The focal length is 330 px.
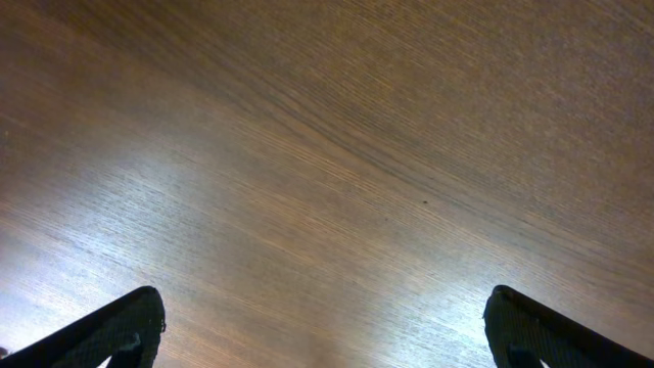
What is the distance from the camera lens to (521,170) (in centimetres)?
25.9

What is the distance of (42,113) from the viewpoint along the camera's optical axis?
27.7 cm

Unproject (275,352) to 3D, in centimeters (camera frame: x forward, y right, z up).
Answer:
(34.2, -5.5, -17.3)

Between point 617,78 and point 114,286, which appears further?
point 114,286

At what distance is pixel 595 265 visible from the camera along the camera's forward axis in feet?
0.919

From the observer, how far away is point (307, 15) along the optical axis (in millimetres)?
235

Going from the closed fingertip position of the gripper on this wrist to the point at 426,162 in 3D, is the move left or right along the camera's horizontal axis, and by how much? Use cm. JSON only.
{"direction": "right", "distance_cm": 7.9}

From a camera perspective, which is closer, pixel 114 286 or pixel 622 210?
pixel 622 210

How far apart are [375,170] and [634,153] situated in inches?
7.63

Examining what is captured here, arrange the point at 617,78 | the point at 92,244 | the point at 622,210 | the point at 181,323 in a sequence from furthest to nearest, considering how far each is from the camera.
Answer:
1. the point at 181,323
2. the point at 92,244
3. the point at 622,210
4. the point at 617,78

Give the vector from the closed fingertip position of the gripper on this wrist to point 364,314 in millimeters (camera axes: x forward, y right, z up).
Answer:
(221, 35, -90)

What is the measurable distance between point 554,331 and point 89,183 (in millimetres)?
347

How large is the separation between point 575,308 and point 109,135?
436mm

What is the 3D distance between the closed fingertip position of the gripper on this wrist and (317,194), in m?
0.187

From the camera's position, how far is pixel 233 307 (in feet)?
1.073

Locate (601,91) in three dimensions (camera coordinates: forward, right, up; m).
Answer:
(0.235, 0.196, 0.067)

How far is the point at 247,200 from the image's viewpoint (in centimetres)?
28.7

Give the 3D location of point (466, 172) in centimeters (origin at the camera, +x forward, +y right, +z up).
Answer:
(26.3, 11.0, 1.0)

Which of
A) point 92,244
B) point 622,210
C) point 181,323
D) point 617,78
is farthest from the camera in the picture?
point 181,323

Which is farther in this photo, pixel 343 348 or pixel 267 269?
pixel 343 348

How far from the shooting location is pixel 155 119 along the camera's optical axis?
10.62 inches

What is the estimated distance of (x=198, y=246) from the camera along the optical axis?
307mm

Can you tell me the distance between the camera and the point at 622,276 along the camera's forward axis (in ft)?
0.924

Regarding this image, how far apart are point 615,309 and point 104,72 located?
47.9 centimetres

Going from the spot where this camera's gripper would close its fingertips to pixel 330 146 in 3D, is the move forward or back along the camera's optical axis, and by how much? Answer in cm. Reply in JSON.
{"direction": "forward", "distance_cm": 17.0}

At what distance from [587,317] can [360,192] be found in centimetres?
23.9

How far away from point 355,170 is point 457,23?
0.128m
